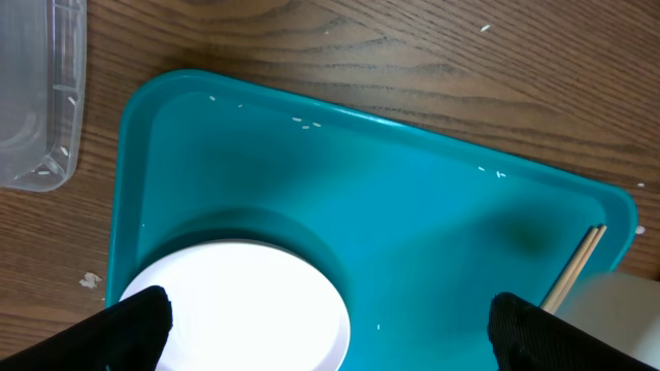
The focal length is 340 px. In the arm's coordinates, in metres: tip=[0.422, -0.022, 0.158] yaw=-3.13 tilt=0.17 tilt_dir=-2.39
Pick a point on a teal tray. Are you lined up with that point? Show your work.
Teal tray: pixel (436, 223)
Going straight down, the gripper lands at: (302, 158)
Gap right in the picture ≈ 0.109 m
Gap up in the picture ≈ -0.056 m
Picture right, in the arm's axes = (cos(yaw), sin(yaw)) = (cos(-3.13), sin(-3.13)) = (-1.000, -0.012)
Picture up, in the arm's axes = (-sin(yaw), cos(yaw)) = (0.012, -1.000)
Move = gap right * picture right + gap up * picture up = 0.109 * (-1.000, -0.012) + (-0.056) * (0.012, -1.000) = (-0.110, 0.055) m
Goal = tip + move = (0.422, -0.022) + (-0.110, 0.055) = (0.312, 0.033) m
Length of the move = sqrt((-0.110)^2 + 0.055^2) = 0.123 m
Lined up (within 0.02 m)? 0.123 >= 0.02, so no
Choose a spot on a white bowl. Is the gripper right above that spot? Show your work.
White bowl: pixel (260, 313)
Going straight down, the gripper lands at: (302, 158)
Gap right in the picture ≈ -0.039 m
Gap up in the picture ≈ -0.136 m
Picture right, in the arm's axes = (cos(yaw), sin(yaw)) = (cos(-3.13), sin(-3.13)) = (-1.000, -0.012)
Picture up, in the arm's axes = (-sin(yaw), cos(yaw)) = (0.012, -1.000)
Move = gap right * picture right + gap up * picture up = -0.039 * (-1.000, -0.012) + (-0.136) * (0.012, -1.000) = (0.037, 0.136) m
Goal = tip + move = (0.422, -0.022) + (0.037, 0.136) = (0.459, 0.114) m
Length of the move = sqrt(0.037^2 + 0.136^2) = 0.141 m
Lined up (within 0.02 m)? 0.141 >= 0.02, so no
